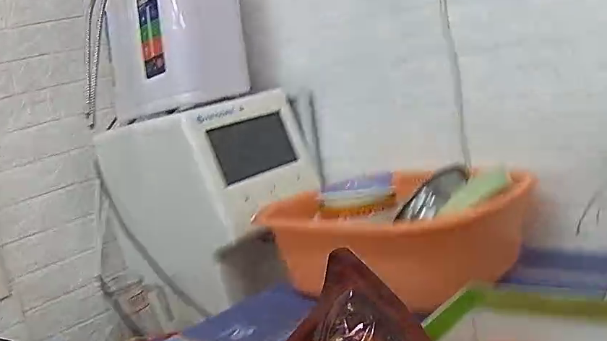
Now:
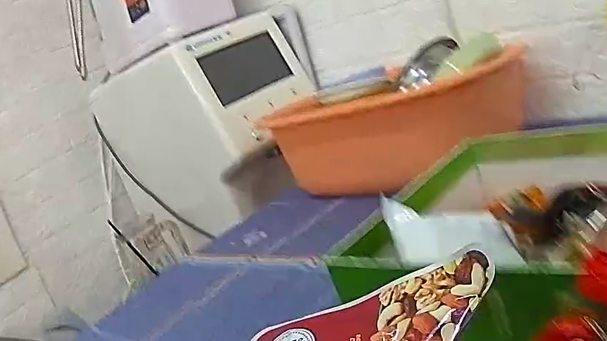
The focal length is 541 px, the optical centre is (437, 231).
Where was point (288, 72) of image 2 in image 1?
[295, 157]
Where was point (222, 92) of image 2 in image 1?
[227, 169]
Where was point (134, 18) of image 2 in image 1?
[149, 74]
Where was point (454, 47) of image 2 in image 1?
[465, 178]
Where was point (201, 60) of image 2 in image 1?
[211, 132]
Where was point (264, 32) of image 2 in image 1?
[276, 112]
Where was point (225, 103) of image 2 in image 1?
[227, 181]
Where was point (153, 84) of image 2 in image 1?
[159, 145]
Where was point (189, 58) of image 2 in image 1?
[198, 130]
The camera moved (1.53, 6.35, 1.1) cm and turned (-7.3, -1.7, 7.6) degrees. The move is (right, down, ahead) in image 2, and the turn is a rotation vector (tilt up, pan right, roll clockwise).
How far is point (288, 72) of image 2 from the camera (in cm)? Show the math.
In image 1: (295, 157)
Lens distortion: too large to triangulate
Estimated depth: about 86.6 cm
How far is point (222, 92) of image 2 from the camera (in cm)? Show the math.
In image 1: (227, 169)
Lens distortion: too large to triangulate
Estimated depth: about 76.3 cm
